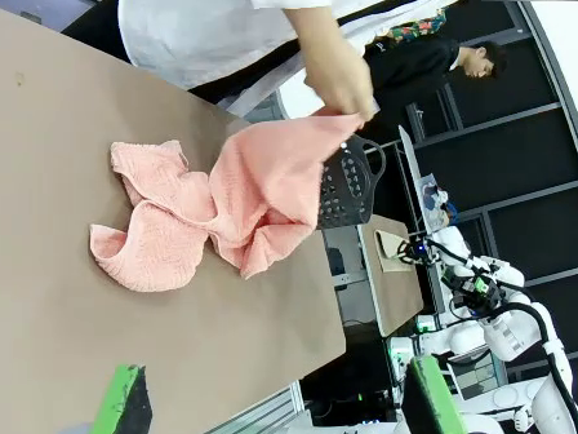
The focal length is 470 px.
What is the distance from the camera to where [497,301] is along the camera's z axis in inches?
42.03

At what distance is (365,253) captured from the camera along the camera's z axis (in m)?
2.09

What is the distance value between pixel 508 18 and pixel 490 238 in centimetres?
228.5

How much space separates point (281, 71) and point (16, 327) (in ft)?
2.25

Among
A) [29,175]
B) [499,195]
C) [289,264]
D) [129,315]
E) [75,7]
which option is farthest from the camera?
[499,195]

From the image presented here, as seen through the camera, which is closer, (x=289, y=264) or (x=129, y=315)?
(x=129, y=315)

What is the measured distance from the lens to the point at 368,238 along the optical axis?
85.50 inches

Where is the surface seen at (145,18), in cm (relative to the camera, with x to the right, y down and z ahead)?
(-25.3, -35.6, 75.8)

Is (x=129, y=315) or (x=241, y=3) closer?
(x=129, y=315)

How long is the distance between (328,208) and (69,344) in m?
0.61

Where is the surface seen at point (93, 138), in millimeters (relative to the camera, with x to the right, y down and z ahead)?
(-270, -111, 605)

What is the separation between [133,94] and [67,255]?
31.2 centimetres

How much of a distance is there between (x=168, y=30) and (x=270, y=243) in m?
0.42

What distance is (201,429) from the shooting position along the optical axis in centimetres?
63.9

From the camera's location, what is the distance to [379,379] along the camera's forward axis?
6.684 feet

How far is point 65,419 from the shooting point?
17.36 inches

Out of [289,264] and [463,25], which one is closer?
[289,264]

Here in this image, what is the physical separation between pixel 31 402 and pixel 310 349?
72.5 cm

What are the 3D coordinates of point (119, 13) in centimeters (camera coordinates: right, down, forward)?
(-30.8, -37.6, 76.7)

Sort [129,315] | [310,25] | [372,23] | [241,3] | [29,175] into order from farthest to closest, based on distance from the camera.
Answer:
[372,23] → [241,3] → [310,25] → [129,315] → [29,175]

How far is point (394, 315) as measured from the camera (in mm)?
2238

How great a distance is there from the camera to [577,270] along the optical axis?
3.92m

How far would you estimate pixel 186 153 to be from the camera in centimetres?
80.9
